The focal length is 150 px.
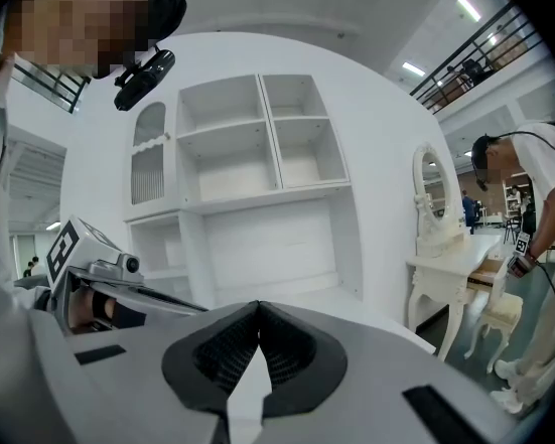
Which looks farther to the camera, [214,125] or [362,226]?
[214,125]

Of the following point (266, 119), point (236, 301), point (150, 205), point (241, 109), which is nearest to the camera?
point (150, 205)

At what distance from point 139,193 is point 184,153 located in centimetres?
27.4

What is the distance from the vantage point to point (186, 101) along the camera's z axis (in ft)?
2.005

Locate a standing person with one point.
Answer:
(543, 238)

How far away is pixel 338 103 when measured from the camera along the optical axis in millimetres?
890

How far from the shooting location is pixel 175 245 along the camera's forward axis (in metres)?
0.725

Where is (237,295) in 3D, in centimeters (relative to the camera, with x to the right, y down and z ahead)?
(-21.1, 39.4, 73.9)

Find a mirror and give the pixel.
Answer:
(442, 246)

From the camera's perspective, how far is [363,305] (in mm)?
558

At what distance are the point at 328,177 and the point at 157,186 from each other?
0.783m

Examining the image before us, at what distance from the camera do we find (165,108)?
0.513 meters

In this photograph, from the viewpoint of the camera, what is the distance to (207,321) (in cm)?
6.5

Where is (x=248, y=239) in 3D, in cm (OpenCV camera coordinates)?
(-15.3, 9.0, 78.0)

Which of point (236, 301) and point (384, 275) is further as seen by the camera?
point (384, 275)

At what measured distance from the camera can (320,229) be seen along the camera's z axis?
2.733ft

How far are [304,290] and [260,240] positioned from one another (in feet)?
1.210

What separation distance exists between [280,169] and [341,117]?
728mm

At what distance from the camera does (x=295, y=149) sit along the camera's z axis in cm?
83.7
